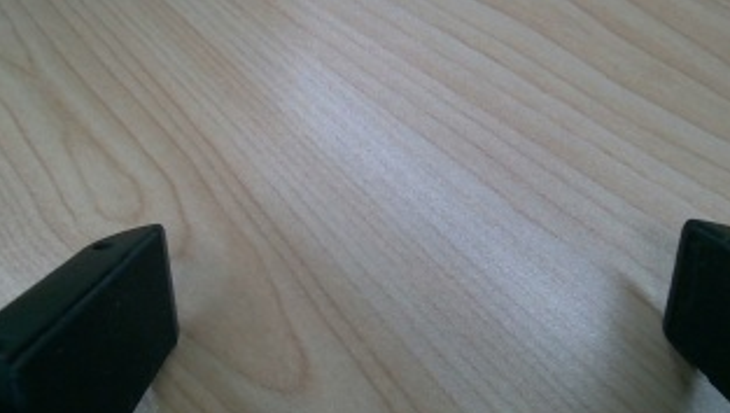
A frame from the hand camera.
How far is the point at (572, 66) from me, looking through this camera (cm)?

12.5 centimetres.

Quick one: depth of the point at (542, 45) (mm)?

129 millimetres.

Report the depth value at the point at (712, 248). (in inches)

2.9 inches.

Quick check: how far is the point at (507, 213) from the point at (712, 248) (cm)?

4.0 centimetres.

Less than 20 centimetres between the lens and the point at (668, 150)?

Yep.

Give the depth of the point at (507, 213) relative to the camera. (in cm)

10.7 centimetres.

